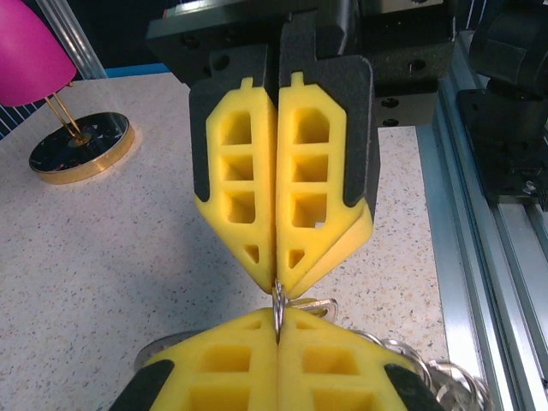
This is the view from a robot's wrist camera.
Q1. Who's closer to the camera, pixel 407,317 or pixel 223,258? Return JSON.
A1. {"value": "pixel 407,317"}

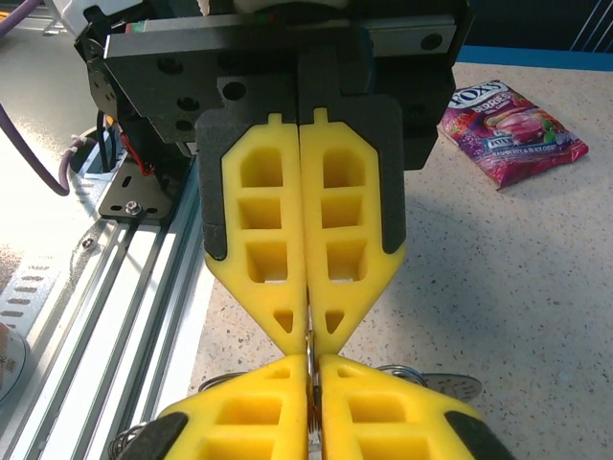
Q2. Who's closer to the camera, pixel 181,411 or pixel 92,160? Return JSON.
A2. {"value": "pixel 181,411"}

